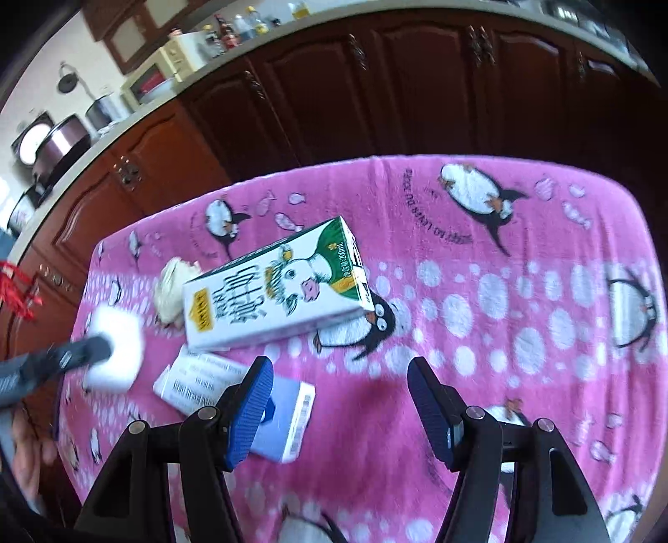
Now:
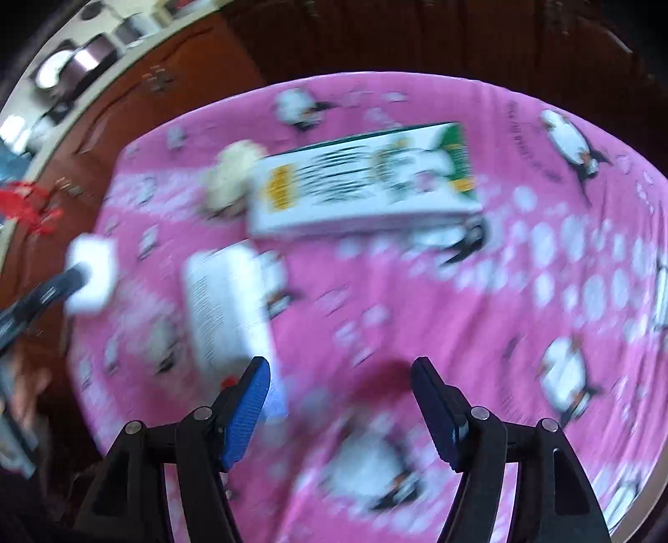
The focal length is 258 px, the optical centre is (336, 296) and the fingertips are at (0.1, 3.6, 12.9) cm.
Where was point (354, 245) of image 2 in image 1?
[274, 351]
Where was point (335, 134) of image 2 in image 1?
[250, 244]
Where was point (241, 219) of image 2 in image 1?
[184, 333]
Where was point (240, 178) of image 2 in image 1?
[178, 295]
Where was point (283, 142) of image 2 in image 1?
[213, 255]
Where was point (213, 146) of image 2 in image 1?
[162, 257]
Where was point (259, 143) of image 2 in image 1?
[191, 260]
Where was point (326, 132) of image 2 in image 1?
[244, 241]
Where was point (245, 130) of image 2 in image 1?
[185, 241]
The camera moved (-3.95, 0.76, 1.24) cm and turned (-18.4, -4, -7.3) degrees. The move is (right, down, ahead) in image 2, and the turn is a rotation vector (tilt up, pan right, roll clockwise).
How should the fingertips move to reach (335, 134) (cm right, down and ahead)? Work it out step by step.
In image 1: (250, 244)
Lens distortion: too large to triangulate
Depth: about 13.6 cm
Right of the camera: about 0.0 cm
Down from the camera: about -10.0 cm
From the fingertips = (right, down, depth) - fingertips = (0.0, -10.0, 13.6) - (0.1, 3.6, 12.9) = (-0.1, -13.6, 0.7) cm
Between the fingers? no
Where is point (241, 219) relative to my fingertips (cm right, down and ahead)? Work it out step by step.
In image 1: (184, 333)
Lens distortion: too large to triangulate
Depth: about 15.9 cm
Right of the camera: about -6.3 cm
Down from the camera: about -5.1 cm
From the fingertips = (right, down, depth) - fingertips = (-6.3, -5.1, 15.9) - (0.1, 3.6, 12.9) = (-6.4, -8.7, 3.0) cm
Between the fingers? no
